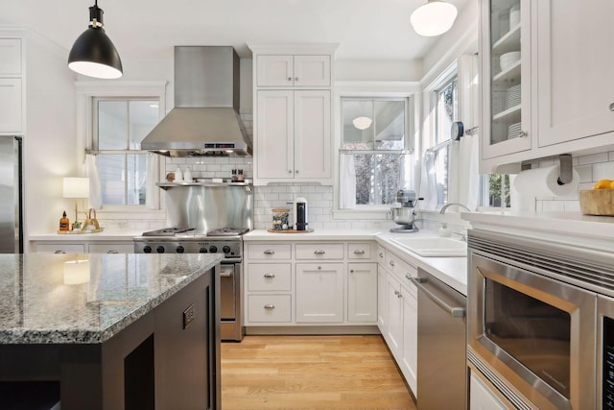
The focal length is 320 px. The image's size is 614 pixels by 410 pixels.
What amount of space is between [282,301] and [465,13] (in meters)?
2.91

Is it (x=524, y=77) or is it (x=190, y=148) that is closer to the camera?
(x=524, y=77)

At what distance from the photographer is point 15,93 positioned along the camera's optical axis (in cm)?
302

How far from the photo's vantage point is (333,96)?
128 inches

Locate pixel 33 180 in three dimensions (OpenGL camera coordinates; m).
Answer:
(-2.67, 0.24, -3.09)

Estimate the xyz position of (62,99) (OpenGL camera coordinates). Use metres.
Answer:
(-2.64, 1.14, -3.44)

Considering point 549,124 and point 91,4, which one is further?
point 91,4

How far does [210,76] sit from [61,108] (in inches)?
65.7

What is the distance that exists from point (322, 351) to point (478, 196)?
1.78 meters

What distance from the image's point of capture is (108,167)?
12.2 feet

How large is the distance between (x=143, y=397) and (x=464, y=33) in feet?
9.93

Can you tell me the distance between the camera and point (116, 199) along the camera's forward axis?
3.72 metres

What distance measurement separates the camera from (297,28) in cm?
295

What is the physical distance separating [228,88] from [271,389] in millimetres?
2802

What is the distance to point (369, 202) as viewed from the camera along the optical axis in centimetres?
366

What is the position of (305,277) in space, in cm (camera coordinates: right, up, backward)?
(-1, -69, -301)

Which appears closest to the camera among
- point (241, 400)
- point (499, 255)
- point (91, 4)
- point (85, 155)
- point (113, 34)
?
point (499, 255)

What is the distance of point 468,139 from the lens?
243 cm

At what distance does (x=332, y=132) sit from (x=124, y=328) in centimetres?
278

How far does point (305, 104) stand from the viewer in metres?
3.25

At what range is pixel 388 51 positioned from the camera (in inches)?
133

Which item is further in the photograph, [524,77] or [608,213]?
[524,77]

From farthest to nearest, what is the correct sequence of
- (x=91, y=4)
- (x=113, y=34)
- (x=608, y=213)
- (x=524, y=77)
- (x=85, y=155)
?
(x=85, y=155), (x=113, y=34), (x=91, y=4), (x=524, y=77), (x=608, y=213)
